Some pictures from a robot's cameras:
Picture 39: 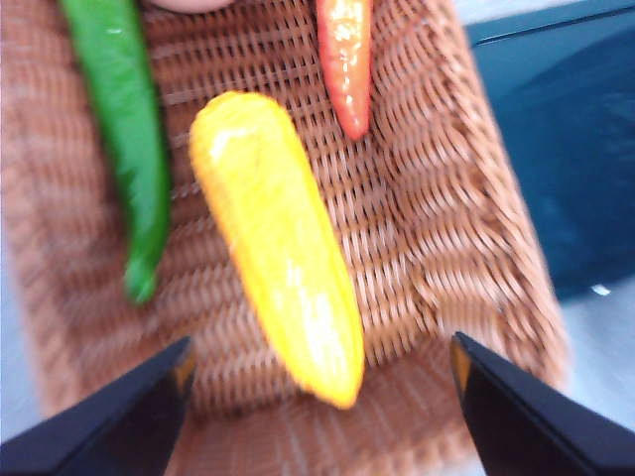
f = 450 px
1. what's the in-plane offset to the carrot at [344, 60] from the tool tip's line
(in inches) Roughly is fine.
right 0, up 3
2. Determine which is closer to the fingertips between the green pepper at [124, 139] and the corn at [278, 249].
corn
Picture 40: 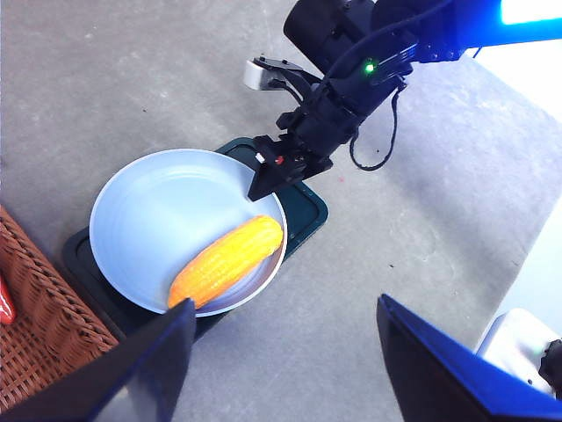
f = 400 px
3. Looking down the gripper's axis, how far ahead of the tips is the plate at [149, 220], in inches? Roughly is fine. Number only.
12
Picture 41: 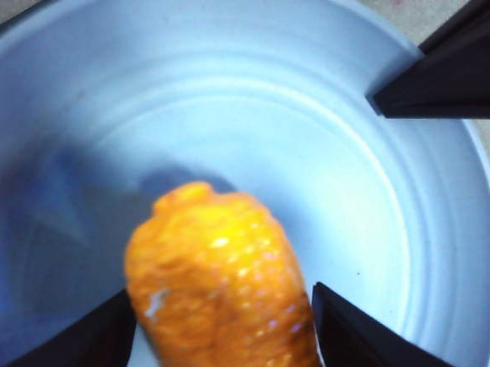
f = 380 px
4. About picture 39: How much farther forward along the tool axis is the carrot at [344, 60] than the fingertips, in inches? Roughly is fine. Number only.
5
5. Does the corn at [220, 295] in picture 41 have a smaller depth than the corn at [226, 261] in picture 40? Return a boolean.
true
